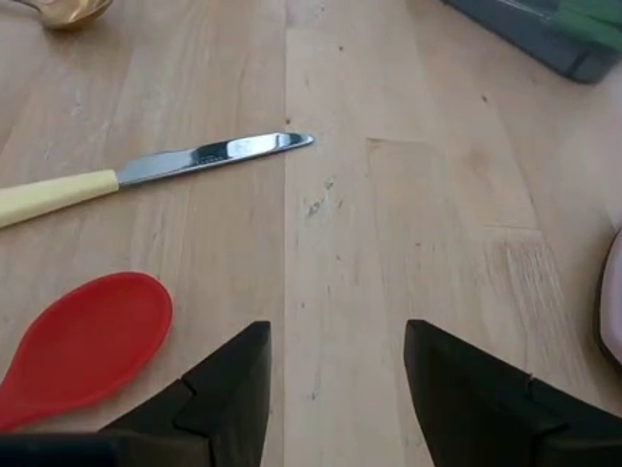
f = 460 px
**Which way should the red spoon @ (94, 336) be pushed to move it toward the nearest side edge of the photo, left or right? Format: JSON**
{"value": "left"}

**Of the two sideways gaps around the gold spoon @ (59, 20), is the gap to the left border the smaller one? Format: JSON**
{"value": "yes"}

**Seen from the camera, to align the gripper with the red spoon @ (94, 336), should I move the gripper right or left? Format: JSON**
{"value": "left"}

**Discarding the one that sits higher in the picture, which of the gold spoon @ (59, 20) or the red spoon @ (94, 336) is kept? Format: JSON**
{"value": "the red spoon"}

